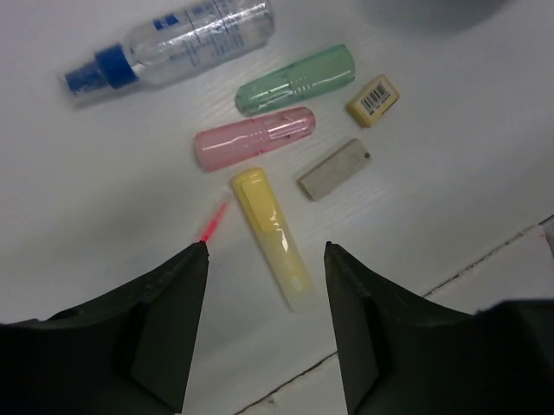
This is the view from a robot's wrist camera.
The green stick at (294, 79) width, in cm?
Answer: 2.5 centimetres
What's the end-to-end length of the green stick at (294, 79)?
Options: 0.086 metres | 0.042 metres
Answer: 0.086 metres
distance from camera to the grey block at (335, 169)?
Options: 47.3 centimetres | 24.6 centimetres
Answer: 24.6 centimetres
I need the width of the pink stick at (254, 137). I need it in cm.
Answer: 2.5 centimetres
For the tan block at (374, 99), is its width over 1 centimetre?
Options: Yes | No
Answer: Yes
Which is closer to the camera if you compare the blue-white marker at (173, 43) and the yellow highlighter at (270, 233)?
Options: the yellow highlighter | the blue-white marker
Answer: the blue-white marker
